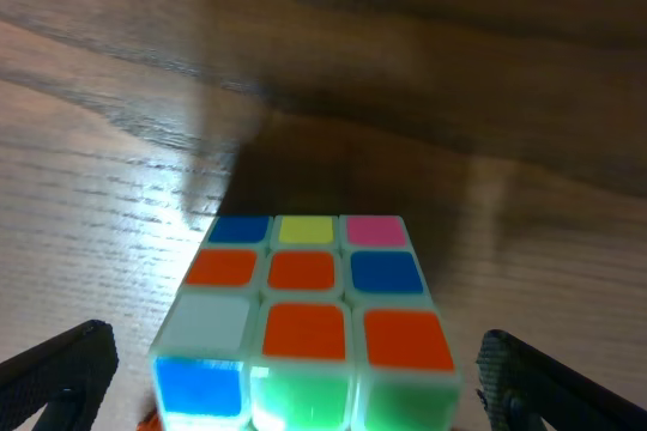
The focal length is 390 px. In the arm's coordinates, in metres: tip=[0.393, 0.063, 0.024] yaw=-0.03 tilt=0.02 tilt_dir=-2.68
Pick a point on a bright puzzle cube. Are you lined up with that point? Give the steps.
Bright puzzle cube: pixel (303, 376)
Where the gripper would land: (295, 273)
Offset right in the picture ≈ 0.002 m
Offset up in the picture ≈ 0.017 m, ignoring height (the point only appears below the landing spot because of the viewpoint)
Picture right, in the arm's axes = (cos(yaw), sin(yaw)) = (cos(-0.03), sin(-0.03)) = (1.000, -0.030)
Picture up, in the arm's axes = (-sin(yaw), cos(yaw)) = (0.030, 1.000)
Move = offset right · picture right + offset up · picture up = 0.002 · (1.000, -0.030) + 0.017 · (0.030, 1.000) = (0.003, 0.017) m
Goal = tip + move = (0.393, 0.063) + (0.003, 0.017) = (0.396, 0.080) m
Length of the move = √(0.003² + 0.017²) = 0.017 m
Lined up (within 0.02 m)? 0.017 < 0.02, so yes
